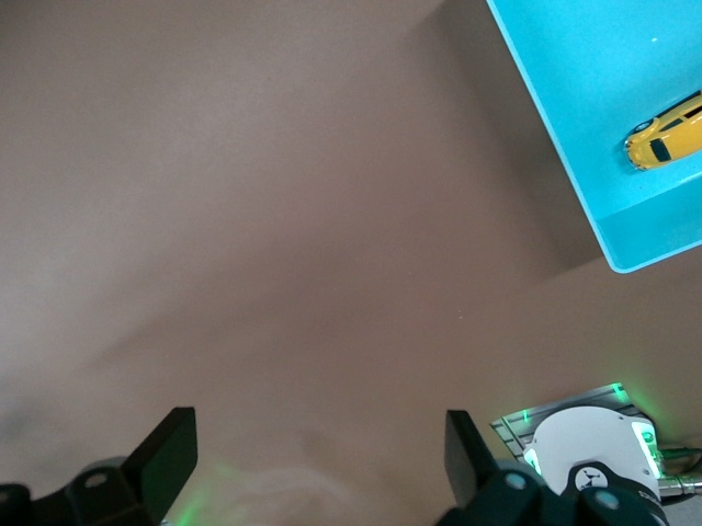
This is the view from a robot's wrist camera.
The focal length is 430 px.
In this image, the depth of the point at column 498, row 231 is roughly 510 mm.
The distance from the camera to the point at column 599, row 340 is 560 mm.
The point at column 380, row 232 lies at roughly 537 mm from the camera.
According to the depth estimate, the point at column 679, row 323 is 529 mm from the camera.
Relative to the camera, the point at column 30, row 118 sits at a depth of 541 mm.
